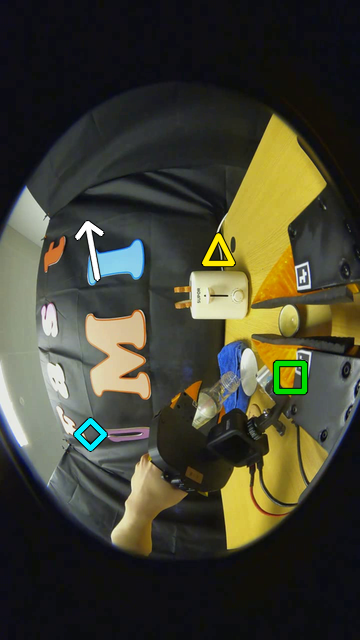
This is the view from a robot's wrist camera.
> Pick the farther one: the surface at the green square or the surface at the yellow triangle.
the surface at the yellow triangle
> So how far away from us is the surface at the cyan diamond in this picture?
about 65.9 centimetres
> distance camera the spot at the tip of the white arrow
about 53.0 centimetres
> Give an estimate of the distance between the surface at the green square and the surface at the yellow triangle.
about 62.8 centimetres
